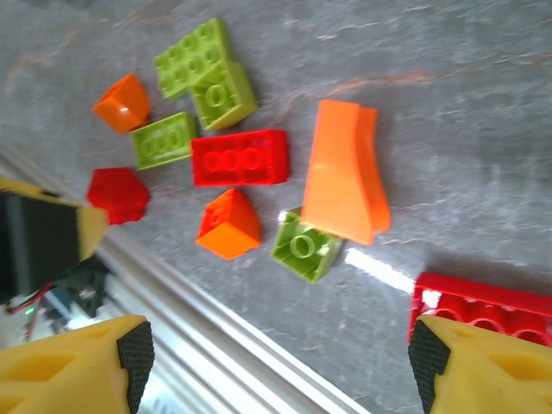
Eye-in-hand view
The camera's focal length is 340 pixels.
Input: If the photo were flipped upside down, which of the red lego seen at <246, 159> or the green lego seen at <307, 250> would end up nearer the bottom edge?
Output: the red lego
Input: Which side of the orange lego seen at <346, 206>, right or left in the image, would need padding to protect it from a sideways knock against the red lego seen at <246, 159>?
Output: left
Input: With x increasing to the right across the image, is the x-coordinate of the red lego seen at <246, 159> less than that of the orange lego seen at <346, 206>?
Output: yes
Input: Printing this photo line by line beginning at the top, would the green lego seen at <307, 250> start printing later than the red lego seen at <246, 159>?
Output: yes
